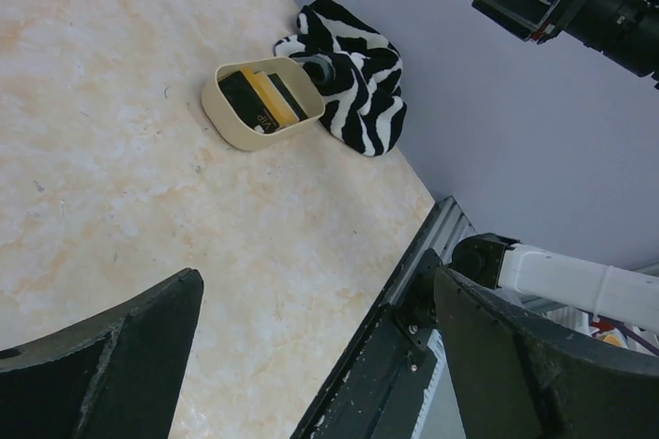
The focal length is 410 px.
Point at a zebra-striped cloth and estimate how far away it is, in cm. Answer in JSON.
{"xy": [349, 58], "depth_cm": 58.8}
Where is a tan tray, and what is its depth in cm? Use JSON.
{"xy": [241, 136], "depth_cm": 47.1}
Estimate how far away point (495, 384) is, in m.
0.096
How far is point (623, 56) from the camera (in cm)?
41.4
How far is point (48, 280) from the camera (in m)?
0.302
